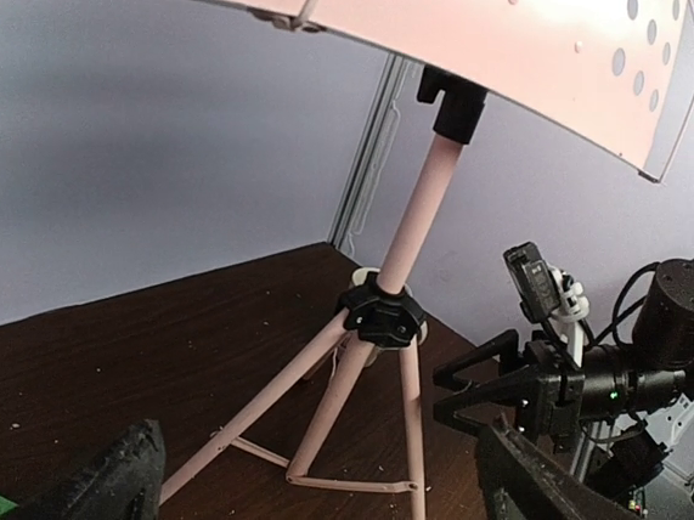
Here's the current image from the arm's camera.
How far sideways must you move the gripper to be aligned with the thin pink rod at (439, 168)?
Right: 0.069m

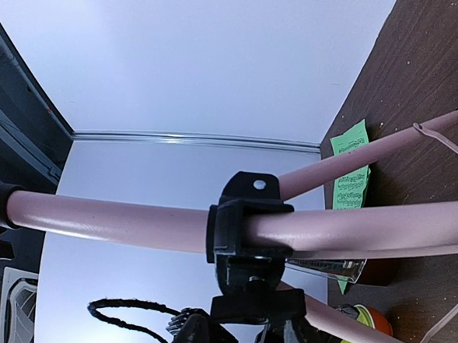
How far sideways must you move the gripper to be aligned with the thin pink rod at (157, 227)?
Left: 0.034m

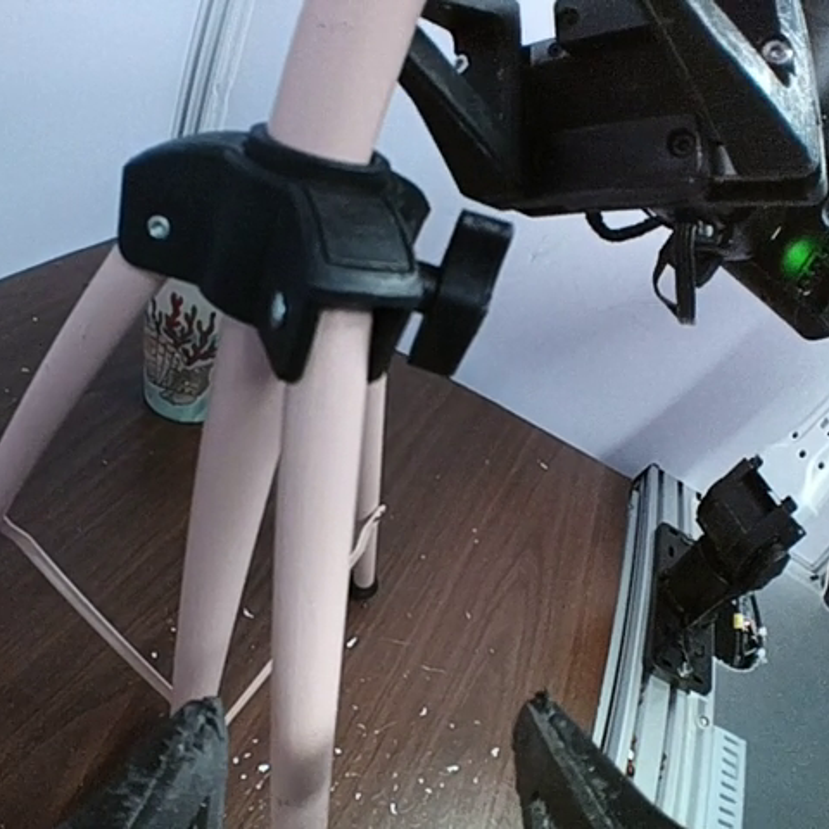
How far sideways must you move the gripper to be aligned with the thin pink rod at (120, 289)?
Left: 0.053m

